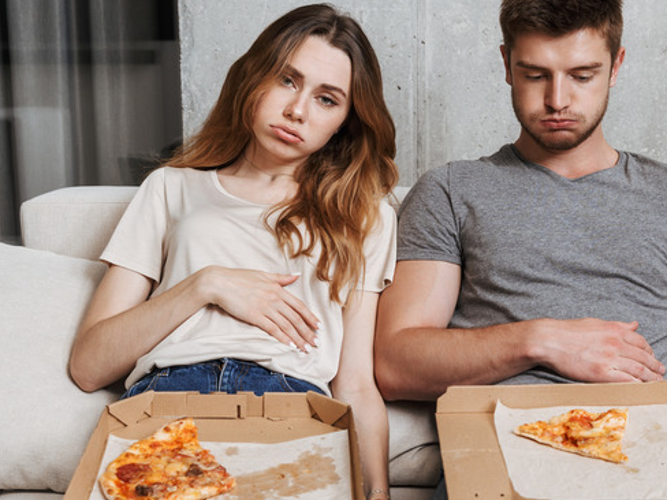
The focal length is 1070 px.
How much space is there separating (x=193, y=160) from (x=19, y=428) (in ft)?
1.77

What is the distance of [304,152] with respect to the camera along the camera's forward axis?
185cm

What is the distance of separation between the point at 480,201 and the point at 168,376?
59 centimetres

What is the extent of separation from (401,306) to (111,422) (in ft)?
1.70

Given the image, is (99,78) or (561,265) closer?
(561,265)

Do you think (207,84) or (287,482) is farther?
(207,84)

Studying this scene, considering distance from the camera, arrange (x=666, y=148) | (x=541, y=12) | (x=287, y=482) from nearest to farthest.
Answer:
(x=287, y=482)
(x=541, y=12)
(x=666, y=148)

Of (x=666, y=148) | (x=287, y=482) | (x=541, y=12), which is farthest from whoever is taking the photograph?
(x=666, y=148)

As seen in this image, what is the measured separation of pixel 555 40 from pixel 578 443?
27.8 inches

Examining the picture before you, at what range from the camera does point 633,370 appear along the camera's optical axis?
1.61 meters

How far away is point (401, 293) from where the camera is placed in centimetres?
179

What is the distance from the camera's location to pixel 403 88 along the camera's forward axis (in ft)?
8.66

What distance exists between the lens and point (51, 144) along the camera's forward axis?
288 cm

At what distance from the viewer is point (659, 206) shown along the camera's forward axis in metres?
1.80

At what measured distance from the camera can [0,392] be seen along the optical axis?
1.79 meters

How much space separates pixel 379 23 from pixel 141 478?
1.58 metres

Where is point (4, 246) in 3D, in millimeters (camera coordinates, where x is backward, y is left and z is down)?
(-2071, 604, -4)

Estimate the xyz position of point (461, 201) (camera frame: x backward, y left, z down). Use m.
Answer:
(-1.84, -0.22, -0.08)

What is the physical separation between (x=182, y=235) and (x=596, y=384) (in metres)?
0.73

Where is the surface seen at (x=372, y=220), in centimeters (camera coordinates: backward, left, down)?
(-182, -7, -5)

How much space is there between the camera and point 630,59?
2.57 m

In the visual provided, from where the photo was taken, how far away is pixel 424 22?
261 cm
